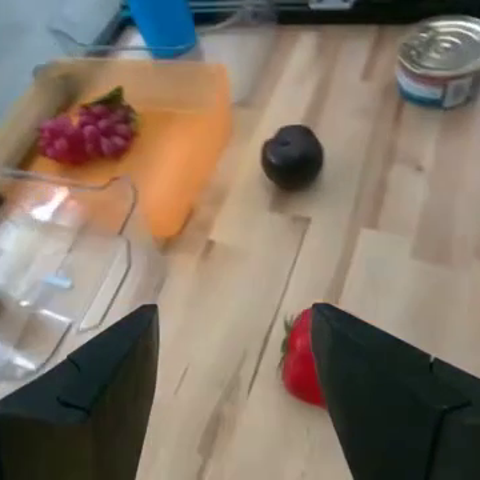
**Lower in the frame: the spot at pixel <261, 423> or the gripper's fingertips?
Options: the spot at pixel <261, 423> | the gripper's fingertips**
the spot at pixel <261, 423>

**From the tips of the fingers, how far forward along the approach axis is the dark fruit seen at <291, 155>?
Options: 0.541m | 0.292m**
0.292m

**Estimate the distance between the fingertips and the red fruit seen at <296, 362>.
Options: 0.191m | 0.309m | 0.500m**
0.191m

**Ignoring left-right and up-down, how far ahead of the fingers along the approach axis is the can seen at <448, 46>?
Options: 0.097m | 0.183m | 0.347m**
0.347m

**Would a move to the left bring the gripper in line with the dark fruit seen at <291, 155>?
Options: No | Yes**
No

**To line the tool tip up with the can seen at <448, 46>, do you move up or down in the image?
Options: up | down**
up

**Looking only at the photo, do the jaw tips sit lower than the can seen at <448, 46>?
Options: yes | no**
yes

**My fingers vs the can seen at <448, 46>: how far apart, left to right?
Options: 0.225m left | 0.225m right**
0.225m right

